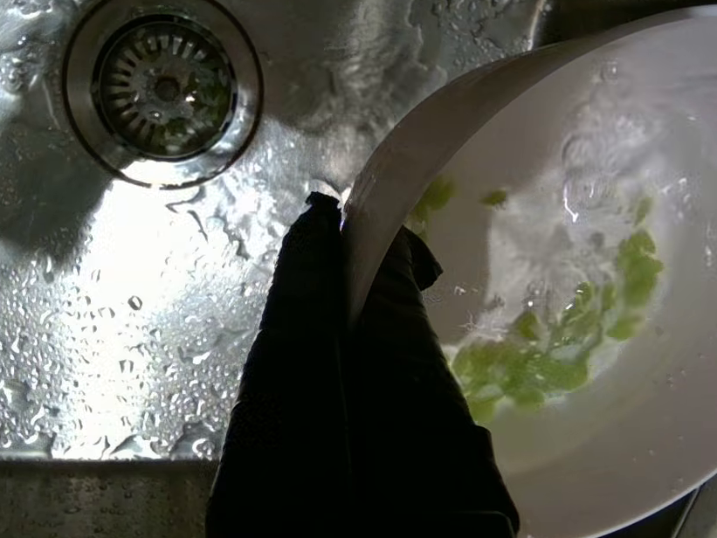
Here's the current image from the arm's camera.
Estimate how far from the lens the spot at pixel column 31, row 536 is.
Answer: 14.3 inches.
Depth estimate for the spot at pixel column 237, row 338, please.
Answer: 15.8 inches from the camera.
How far off is the spot at pixel column 102, row 377 from whoever took this picture?
Answer: That's 15.0 inches.
From where the camera sits, does the spot at pixel column 42, row 355 lie nearer than the spot at pixel column 17, row 51? Answer yes or no.
Answer: no
how far away is the spot at pixel column 113, row 482 from the spot at pixel column 42, row 355
Answer: 4.4 inches or so.
What's the depth of the spot at pixel column 344, row 166 in this frame?
Answer: The depth is 15.3 inches.
